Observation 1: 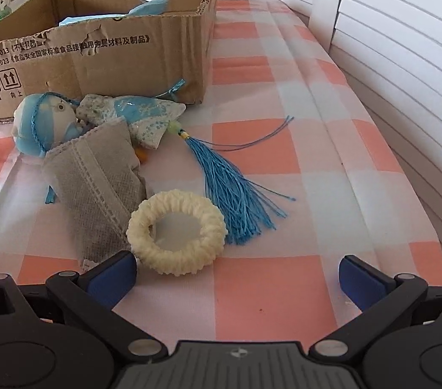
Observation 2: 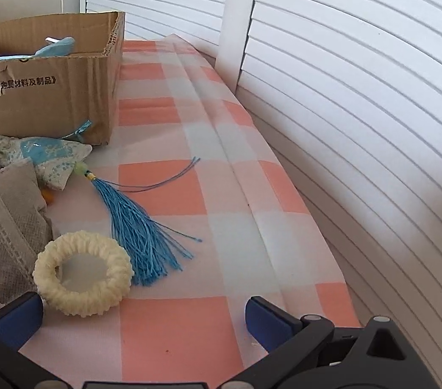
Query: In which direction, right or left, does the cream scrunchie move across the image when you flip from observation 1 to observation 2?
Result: Left
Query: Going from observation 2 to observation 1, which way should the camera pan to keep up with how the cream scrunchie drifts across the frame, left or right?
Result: Right
